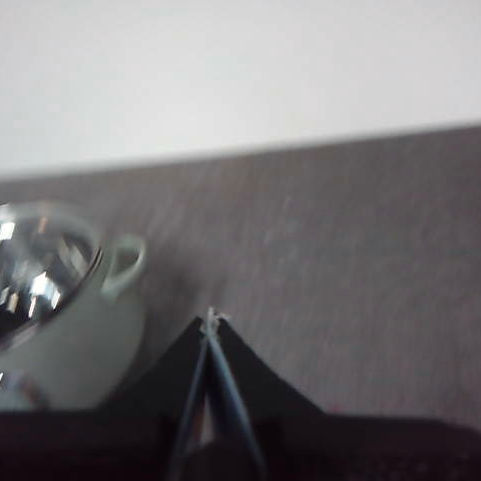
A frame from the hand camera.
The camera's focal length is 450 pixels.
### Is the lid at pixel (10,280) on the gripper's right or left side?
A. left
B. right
A

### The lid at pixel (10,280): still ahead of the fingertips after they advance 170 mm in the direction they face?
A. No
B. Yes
B

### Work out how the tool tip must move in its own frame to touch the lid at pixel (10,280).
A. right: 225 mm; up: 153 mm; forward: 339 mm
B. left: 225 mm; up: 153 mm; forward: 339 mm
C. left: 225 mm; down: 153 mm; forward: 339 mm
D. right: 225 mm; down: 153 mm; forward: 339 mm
C

